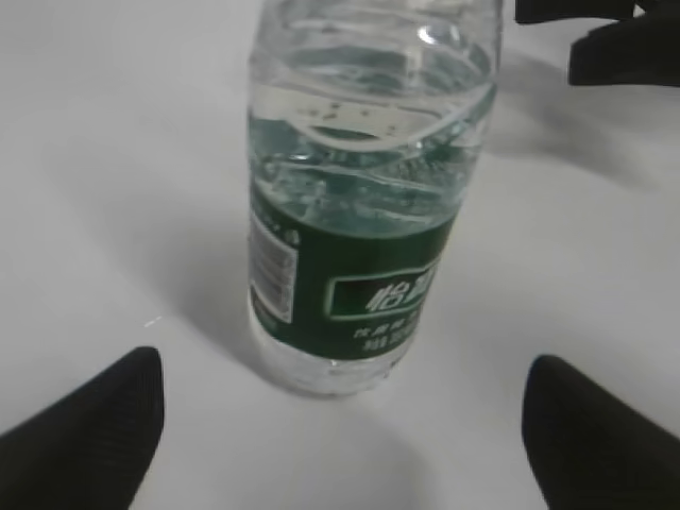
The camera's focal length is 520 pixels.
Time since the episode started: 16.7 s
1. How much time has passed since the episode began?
16.7 seconds
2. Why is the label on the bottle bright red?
It isn't red; it's green.
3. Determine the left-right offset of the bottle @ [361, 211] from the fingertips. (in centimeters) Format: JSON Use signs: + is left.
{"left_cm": -0.3}
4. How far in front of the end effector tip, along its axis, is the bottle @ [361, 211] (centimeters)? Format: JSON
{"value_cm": 1.8}
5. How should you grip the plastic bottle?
Close your fingers gently around its body and keep it upright, since thin plastic can crumple if squeezed hard.
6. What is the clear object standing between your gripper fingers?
It is a transparent plastic water bottle with liquid inside.
